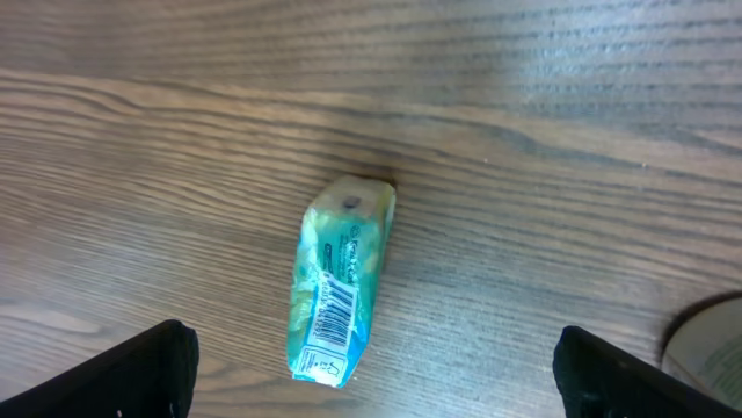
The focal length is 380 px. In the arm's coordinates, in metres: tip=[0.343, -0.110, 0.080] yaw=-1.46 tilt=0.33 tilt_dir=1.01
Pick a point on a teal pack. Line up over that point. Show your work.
Teal pack: at (346, 224)
Spot straight below the gripper: (418, 238)
Gap right in the picture ≈ -0.018 m
Gap up in the picture ≈ 0.019 m
Picture right, in the arm's axes = (cos(yaw), sin(yaw)) = (cos(-1.46), sin(-1.46)) = (0.111, -0.994)
Picture up, in the arm's axes = (-sin(yaw), cos(yaw)) = (0.994, 0.111)
Move = gap right × picture right + gap up × picture up = -0.018 × (0.111, -0.994) + 0.019 × (0.994, 0.111) = (0.017, 0.020) m
New position = tip + move = (0.343, -0.110) + (0.017, 0.020) = (0.360, -0.090) m
Length of the move = √(0.017² + 0.020²) = 0.026 m
Lined up before moving (within 0.02 m)? 0.026 ≥ 0.02, so no
